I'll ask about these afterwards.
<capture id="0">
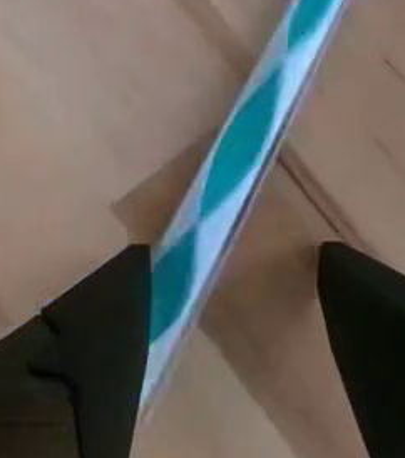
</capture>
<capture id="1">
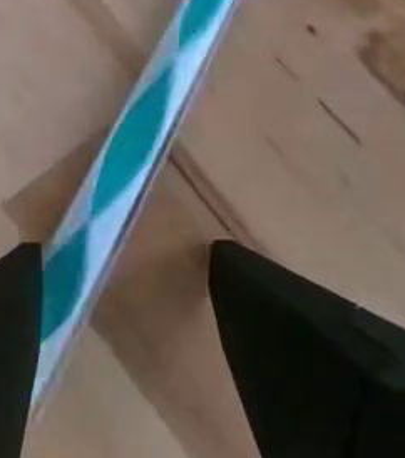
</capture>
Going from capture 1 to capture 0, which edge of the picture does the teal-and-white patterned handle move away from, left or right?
left
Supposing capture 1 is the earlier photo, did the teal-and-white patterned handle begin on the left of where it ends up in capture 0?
yes
